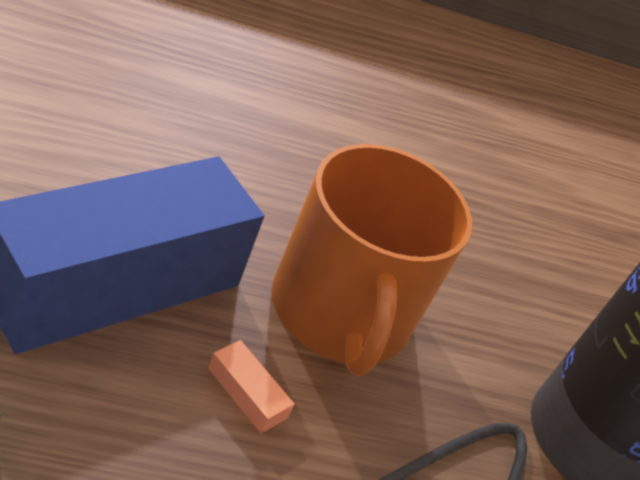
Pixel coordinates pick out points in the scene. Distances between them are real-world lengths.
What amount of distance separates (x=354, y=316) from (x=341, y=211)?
0.086 meters

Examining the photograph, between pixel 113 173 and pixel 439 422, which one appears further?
pixel 113 173

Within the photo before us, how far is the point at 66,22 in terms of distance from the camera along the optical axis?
68.2cm

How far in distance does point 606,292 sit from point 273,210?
244 millimetres

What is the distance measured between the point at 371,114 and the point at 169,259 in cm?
28.1

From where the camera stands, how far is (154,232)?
0.478 m

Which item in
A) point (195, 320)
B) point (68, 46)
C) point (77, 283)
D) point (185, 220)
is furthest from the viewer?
point (68, 46)

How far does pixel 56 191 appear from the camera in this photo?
477 mm

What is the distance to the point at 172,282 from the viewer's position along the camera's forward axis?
0.508 meters

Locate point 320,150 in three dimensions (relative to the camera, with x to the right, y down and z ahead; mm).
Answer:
(0, -65, 668)

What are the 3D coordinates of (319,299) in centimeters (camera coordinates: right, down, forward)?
(0.0, 3.3, 51.1)

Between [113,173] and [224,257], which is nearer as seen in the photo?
[224,257]

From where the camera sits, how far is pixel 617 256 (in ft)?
2.260

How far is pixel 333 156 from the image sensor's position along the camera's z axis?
0.518 m

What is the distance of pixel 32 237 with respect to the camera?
0.450 meters

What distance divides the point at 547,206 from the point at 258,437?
12.98 inches

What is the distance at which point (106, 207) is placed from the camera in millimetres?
480
